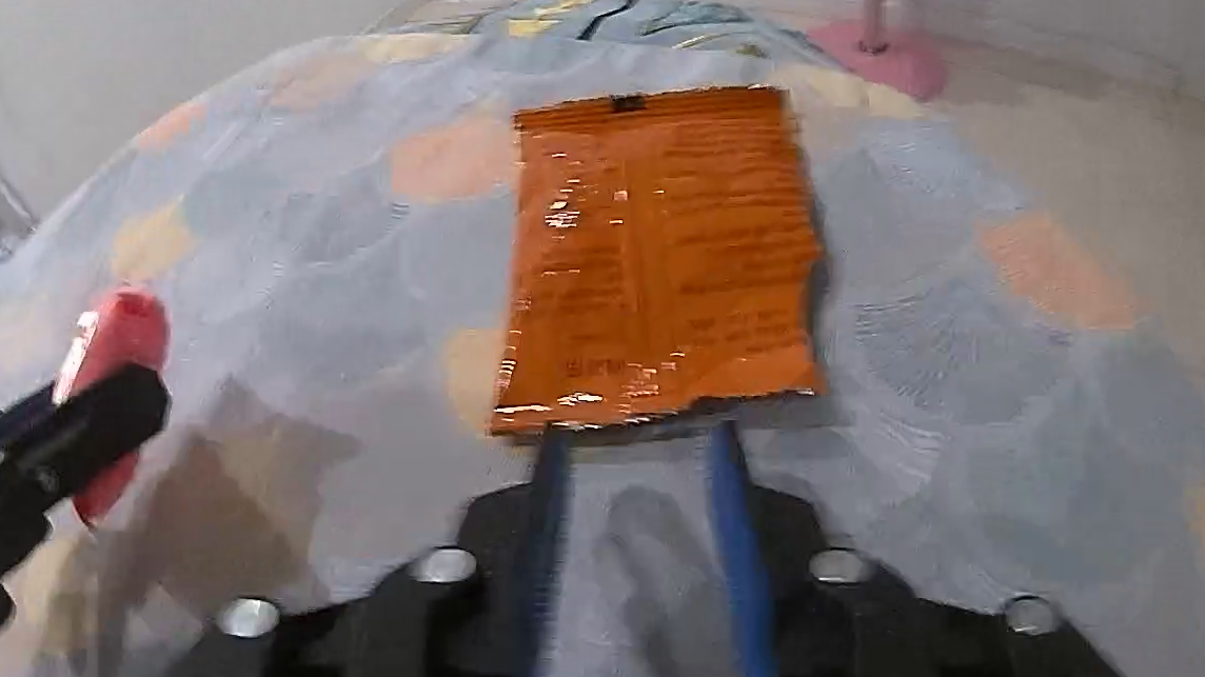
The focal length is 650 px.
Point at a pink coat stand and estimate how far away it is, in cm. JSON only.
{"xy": [905, 62], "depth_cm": 137.2}
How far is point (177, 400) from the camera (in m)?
0.164
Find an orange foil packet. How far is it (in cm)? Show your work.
Pixel: (665, 234)
Opposite edges: (512, 269), (817, 243)
Size in the image = √((817 - 512)² + (269 - 243)²) = 306 px
Physical size ≈ 7.9 cm
Depth = focal length × physical size / size in the image = 650 × 7.9 / 306 = 16.8 cm
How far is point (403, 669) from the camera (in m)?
0.059
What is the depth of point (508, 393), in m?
0.150
